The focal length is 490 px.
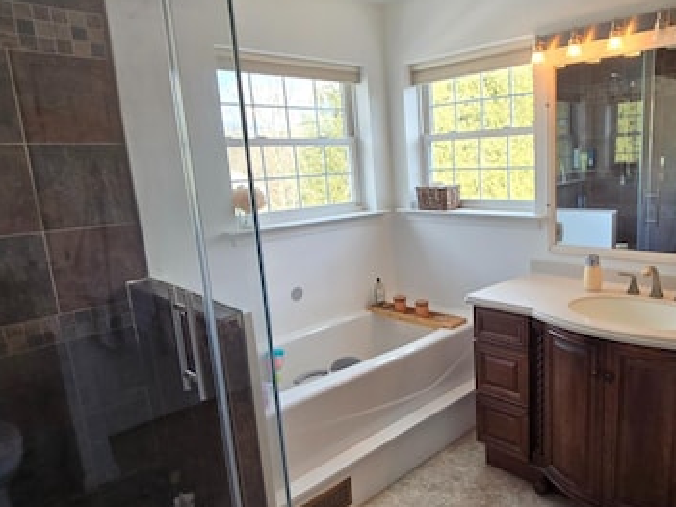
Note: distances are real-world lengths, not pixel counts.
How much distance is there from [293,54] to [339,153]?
638 millimetres

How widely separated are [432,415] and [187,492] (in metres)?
1.03

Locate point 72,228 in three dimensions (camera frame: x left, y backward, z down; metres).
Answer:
(0.90, -1.98, -0.09)

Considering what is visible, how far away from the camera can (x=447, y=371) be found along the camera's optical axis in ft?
8.01

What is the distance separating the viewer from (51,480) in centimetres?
202

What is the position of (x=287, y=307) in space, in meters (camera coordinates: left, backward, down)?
(0.26, -2.95, 0.31)

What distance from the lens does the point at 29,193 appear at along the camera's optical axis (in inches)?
75.2

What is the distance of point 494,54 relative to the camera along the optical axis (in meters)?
2.53

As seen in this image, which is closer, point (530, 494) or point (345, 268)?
point (530, 494)

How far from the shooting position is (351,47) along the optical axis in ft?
9.66

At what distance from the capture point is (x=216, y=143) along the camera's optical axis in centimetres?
170

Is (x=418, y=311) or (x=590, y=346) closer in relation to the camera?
(x=590, y=346)

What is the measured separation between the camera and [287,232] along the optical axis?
290 cm

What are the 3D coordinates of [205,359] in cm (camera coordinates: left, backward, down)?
(41, -174, 35)

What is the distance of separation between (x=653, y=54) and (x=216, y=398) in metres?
2.12

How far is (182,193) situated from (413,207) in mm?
1628

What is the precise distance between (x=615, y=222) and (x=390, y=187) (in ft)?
5.00

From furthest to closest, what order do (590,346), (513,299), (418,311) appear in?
(418,311) → (513,299) → (590,346)

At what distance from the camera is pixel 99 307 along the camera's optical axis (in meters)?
2.04

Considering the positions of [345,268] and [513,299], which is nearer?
[513,299]

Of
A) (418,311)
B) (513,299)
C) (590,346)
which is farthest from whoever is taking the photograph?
(418,311)

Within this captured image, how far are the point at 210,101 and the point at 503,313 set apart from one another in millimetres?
1297

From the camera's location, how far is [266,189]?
292cm
